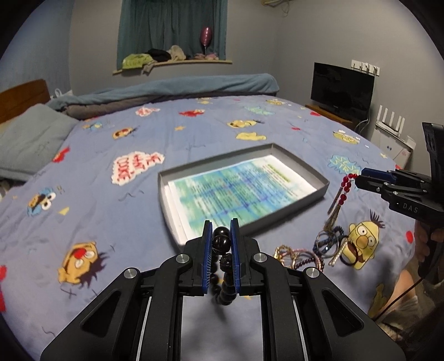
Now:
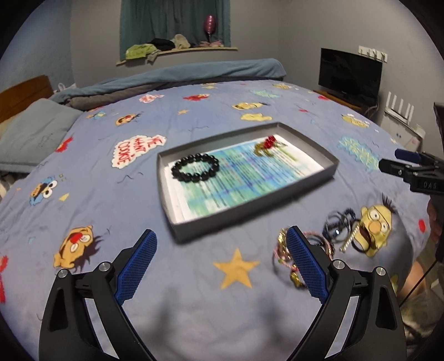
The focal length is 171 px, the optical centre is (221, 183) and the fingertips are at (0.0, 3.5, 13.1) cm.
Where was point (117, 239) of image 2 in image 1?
[122, 256]
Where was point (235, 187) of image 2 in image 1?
[233, 208]
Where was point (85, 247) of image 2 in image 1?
[91, 263]
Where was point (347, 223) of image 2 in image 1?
[335, 240]
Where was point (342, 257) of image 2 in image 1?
[330, 270]
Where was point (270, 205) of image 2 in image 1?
[265, 225]
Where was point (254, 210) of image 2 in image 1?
[251, 230]
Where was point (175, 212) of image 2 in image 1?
[178, 232]
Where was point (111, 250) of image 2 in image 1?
[118, 267]
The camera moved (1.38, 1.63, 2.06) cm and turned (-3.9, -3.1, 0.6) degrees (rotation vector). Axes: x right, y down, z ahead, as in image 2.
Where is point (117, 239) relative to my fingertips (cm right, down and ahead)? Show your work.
In image 1: (122, 256)
Lens distortion: significant, but it mostly cancels in the depth
With the camera's turn undone = (122, 256) rotated by (3.9, 3.1, -0.6) degrees = (137, 242)
Shift in x = 137 - 117 = 20 px
Pixels from centre = 137 - 221 = -84 px
Depth = (focal length * move right - pixels from centre * move ahead) / shift = (171 * 1.38 - (-84) * 2.06) / 20 = (235.98 - (-173.04)) / 20 = 409.02 / 20 = 20.5 cm
Right of the camera ~ -15.2 cm
Down from the camera ~ 8.0 cm
From the fingertips = (right, down, depth) - fingertips = (-15.2, 8.0, 20.5) - (0.0, 3.5, 13.1) = (-15.2, 4.5, 7.4) cm
Is that point where the fingertips would close? no
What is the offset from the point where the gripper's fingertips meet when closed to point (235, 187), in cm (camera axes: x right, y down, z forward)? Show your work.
In image 1: (233, 208)
Lens distortion: small
With the camera's turn undone = (233, 208) rotated by (3.9, 3.1, -0.6) degrees = (242, 196)
Shift in y = 196 - 187 = 9 px, too small to triangulate
Depth by eye ~ 27.8 cm
Right of the camera = (x - centre x) * depth / focal length = (235 - 221) * 27.8 / 171 = 2.3 cm
Down from the camera = (y - centre y) * depth / focal length = (187 - 183) * 27.8 / 171 = 0.7 cm
From the fingertips = (right, down, depth) - fingertips = (2.3, 0.7, 27.8) - (0.0, 3.5, 13.1) = (2.3, -2.8, 14.7) cm
Is that point where the fingertips would close? no
